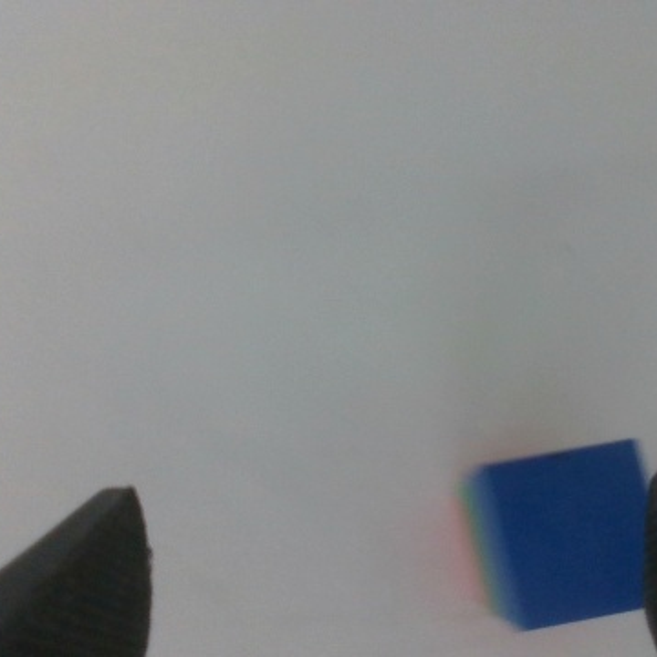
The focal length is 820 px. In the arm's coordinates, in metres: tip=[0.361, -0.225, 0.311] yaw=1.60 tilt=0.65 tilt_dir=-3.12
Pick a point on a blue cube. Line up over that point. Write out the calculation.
Blue cube: at (553, 502)
Spot straight below the gripper: (400, 550)
Offset right in the picture ≈ 0.062 m
Offset up in the picture ≈ 0.015 m
Picture right, in the arm's axes = (cos(yaw), sin(yaw)) = (cos(1.60), sin(1.60)) = (-0.029, 1.000)
Picture up, in the arm's axes = (-sin(yaw), cos(yaw)) = (-1.000, -0.029)
Move = offset right × picture right + offset up × picture up = 0.062 × (-0.029, 1.000) + 0.015 × (-1.000, -0.029) = (-0.017, 0.062) m
New position = tip + move = (0.361, -0.225) + (-0.017, 0.062) = (0.344, -0.163) m
Length of the move = √((-0.017)² + 0.062²) = 0.064 m
Already lined up (within 0.02 m)? 0.064 ≥ 0.02, so no
